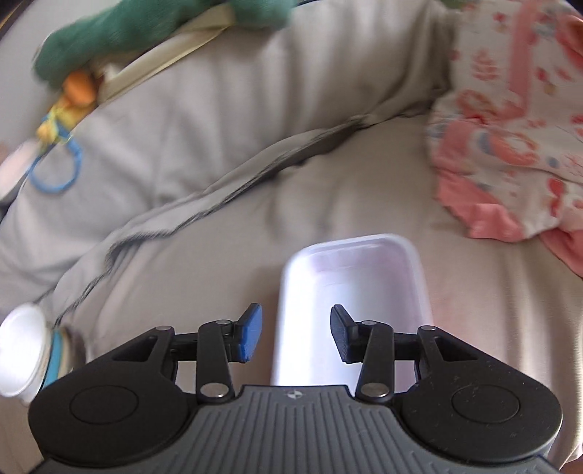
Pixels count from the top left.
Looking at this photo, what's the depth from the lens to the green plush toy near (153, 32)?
roughly 28.0 cm
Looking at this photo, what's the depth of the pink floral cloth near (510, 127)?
roughly 23.1 cm
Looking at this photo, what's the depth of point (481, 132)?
roughly 25.3 cm
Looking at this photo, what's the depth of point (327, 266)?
roughly 26.9 cm
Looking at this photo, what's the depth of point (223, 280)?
roughly 32.1 cm
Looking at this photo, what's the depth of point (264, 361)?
roughly 23.7 cm
